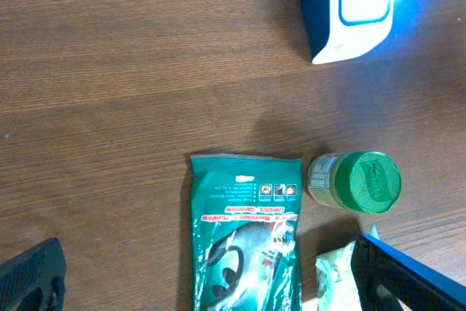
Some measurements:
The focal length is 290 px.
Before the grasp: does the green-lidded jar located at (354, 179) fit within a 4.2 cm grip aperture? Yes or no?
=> no
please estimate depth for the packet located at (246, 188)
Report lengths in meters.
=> 0.340 m
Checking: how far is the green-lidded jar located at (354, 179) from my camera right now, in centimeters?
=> 30.0 cm
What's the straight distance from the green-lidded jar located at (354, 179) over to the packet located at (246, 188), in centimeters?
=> 11.5 cm
